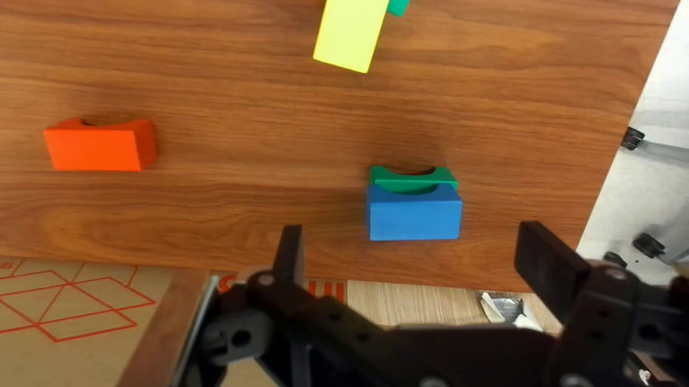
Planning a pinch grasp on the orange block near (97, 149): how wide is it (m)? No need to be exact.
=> 0.03 metres
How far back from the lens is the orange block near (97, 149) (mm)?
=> About 274 millimetres from the camera.
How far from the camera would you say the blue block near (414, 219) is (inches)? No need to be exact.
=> 11 inches from the camera.
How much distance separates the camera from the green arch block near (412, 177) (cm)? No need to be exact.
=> 30 centimetres or so.
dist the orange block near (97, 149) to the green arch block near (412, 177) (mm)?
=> 225 millimetres
